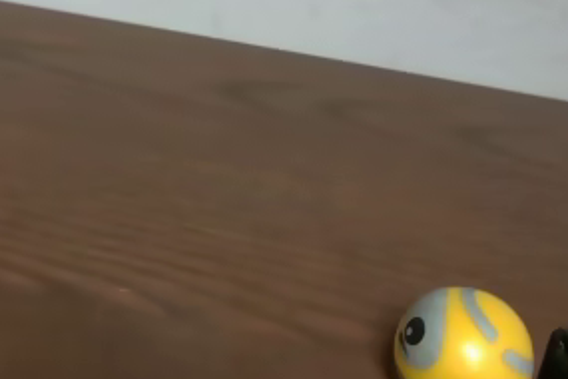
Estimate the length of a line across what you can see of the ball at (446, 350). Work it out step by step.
True size ~ 5.6 cm
Edge pixels: (395, 359), (528, 336)
Apparent size = sqrt((528 - 395)**2 + (359 - 336)**2) = 135 px
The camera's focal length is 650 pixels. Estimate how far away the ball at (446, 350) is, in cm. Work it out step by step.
Depth = focal length * true size / apparent size = 650 * 5.6 / 135 = 27.0 cm
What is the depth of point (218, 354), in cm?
30.8
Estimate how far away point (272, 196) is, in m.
0.419
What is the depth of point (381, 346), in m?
0.326
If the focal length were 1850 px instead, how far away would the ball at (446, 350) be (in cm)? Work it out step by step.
Depth = focal length * true size / apparent size = 1850 * 5.6 / 135 = 76.7 cm
